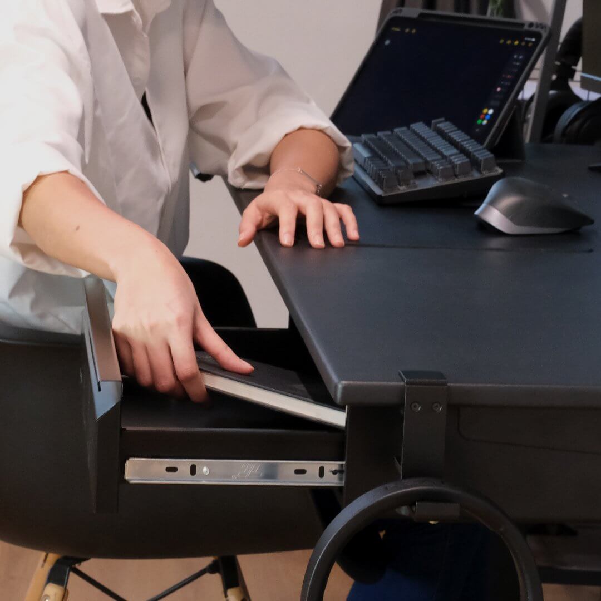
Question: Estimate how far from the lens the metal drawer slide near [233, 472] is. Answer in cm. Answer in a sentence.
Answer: The range from the camera to the metal drawer slide near [233, 472] is 104.2 centimeters.

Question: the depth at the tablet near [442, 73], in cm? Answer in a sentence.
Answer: In this image, the depth of the tablet near [442, 73] is roughly 172.4 centimeters.

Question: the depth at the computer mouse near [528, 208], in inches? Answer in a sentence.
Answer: The computer mouse near [528, 208] has a depth from the camera of 54.0 inches.

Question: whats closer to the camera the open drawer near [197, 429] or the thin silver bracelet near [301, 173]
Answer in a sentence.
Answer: The open drawer near [197, 429] and the thin silver bracelet near [301, 173] differ in depth, and the closer of them is the open drawer.

